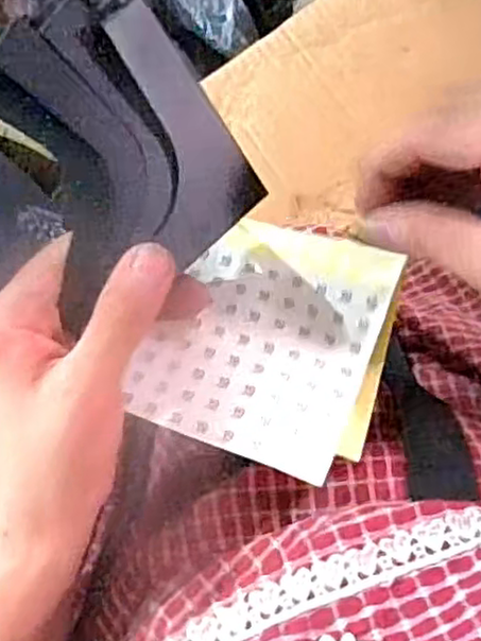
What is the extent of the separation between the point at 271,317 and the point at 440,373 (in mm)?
124

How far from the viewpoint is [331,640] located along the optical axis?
0.801ft

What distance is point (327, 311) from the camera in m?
0.34

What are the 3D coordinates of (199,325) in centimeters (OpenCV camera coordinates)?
(-2.0, 0.3, 34.1)

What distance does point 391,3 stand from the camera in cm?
57.1

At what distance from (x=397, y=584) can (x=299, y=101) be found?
405 mm

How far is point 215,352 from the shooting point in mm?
333

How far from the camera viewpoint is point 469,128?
0.26 metres

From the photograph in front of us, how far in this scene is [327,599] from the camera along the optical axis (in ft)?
0.84

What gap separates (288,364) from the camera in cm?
32.8

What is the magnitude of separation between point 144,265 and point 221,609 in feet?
0.44

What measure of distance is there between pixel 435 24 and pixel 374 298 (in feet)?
1.02

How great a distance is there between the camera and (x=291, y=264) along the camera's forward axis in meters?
0.36

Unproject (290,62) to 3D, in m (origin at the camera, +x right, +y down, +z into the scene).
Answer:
(0.037, -0.195, 0.576)

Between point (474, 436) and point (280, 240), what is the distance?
5.13 inches

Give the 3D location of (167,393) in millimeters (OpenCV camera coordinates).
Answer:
(-33, 33, 321)

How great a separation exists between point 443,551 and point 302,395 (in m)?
0.09

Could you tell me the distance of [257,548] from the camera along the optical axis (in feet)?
0.98
